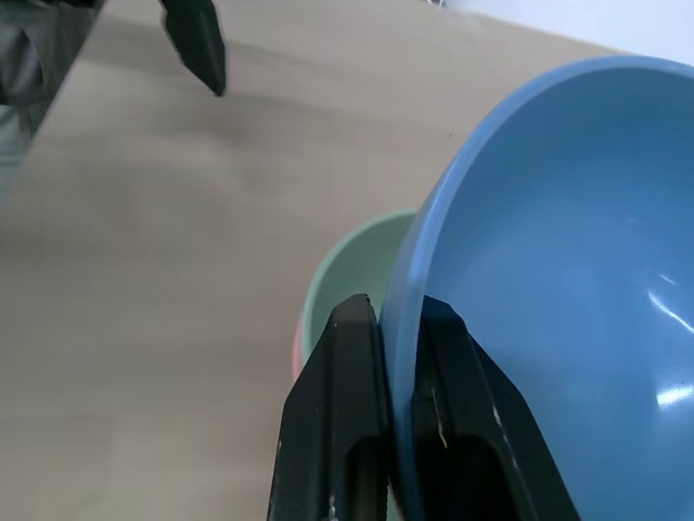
Distance to the spot at pixel x=64, y=122 exceeds distance to the spot at pixel x=639, y=292 by how much? Use a full sentence. Answer: Relative to the spot at pixel x=639, y=292, the spot at pixel x=64, y=122 is further back by 4.8 inches.
If you stretched a string from the spot at pixel x=64, y=122 straight to the spot at pixel x=411, y=368, how long would it be? Use a full sentence. Answer: The Euclidean distance from the spot at pixel x=64, y=122 to the spot at pixel x=411, y=368 measures 11.2 inches.
Please determine how far apart the spot at pixel x=639, y=292 and the spot at pixel x=390, y=338 are. Use a full sentence. Answer: Going straight from the spot at pixel x=639, y=292 to the spot at pixel x=390, y=338 covers 4.4 inches.
please estimate depth for the spot at pixel x=68, y=123
Use a full sentence. Answer: The distance from the camera to the spot at pixel x=68, y=123 is 10.2 inches.
Need depth of the spot at pixel x=390, y=338 from the camera. Use a full sentence. Answer: The distance from the camera to the spot at pixel x=390, y=338 is 2.7 inches.
